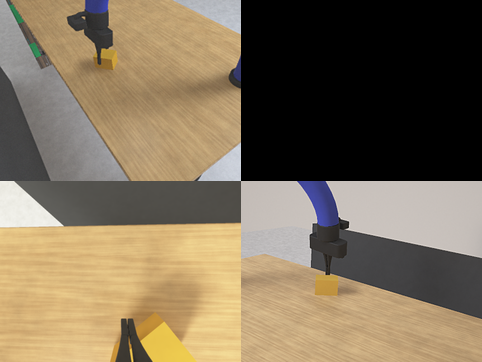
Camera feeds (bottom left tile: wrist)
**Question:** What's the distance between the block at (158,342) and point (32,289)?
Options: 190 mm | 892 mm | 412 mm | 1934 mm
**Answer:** 190 mm

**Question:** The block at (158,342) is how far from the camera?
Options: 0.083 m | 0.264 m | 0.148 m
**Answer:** 0.148 m

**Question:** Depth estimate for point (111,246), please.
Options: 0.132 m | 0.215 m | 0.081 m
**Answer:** 0.215 m

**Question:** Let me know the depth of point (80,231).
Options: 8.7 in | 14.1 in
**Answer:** 8.7 in

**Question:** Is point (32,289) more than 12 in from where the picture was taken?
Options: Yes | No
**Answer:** No

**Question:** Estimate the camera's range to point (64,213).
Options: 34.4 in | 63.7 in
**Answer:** 34.4 in

